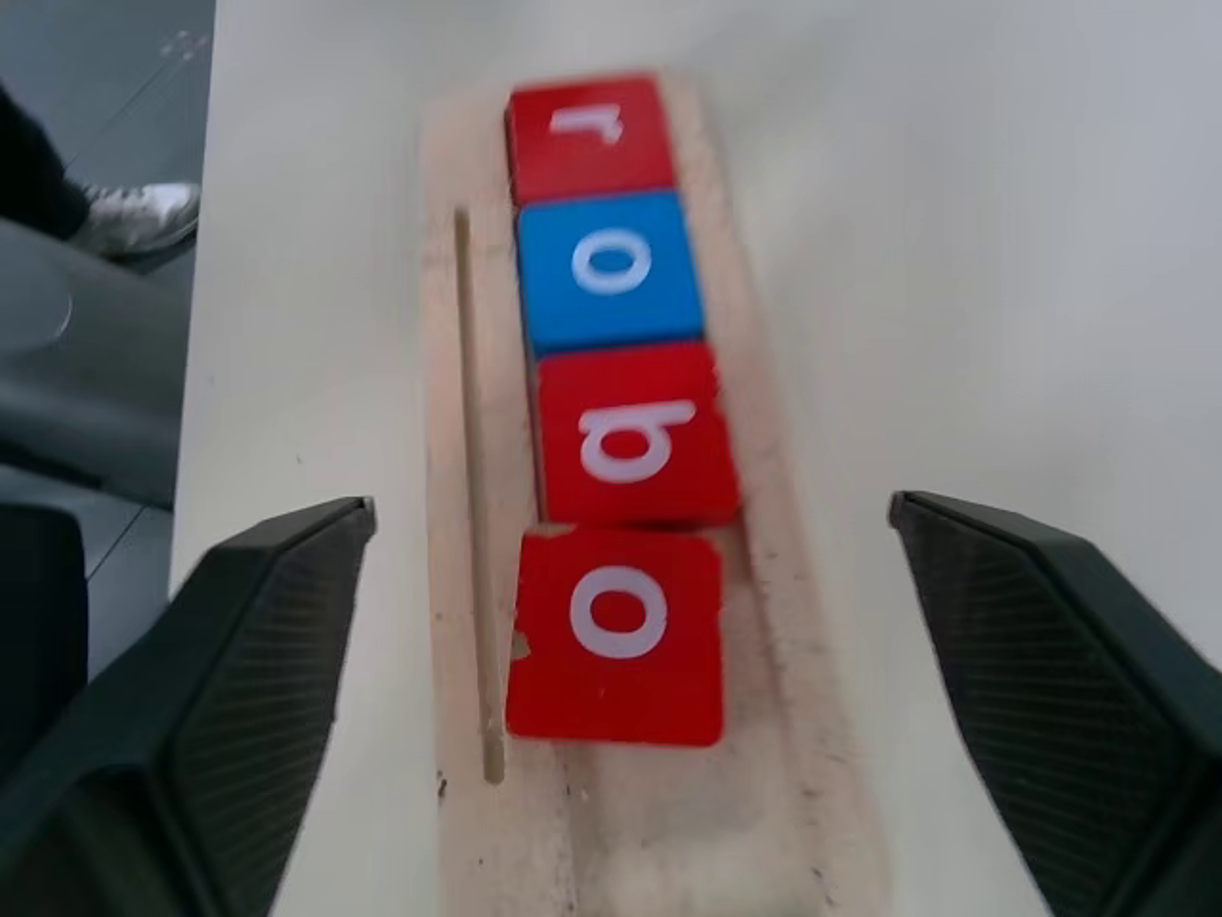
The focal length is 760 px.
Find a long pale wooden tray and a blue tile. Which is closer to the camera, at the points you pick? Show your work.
Long pale wooden tray: pixel (753, 826), depth ~ 10.5 cm
Blue tile: pixel (608, 272), depth ~ 13.6 cm
Comparison: 10.5 < 13.6
Closer: long pale wooden tray
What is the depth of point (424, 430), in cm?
14.3
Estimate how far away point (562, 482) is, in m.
0.120
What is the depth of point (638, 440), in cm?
12.2
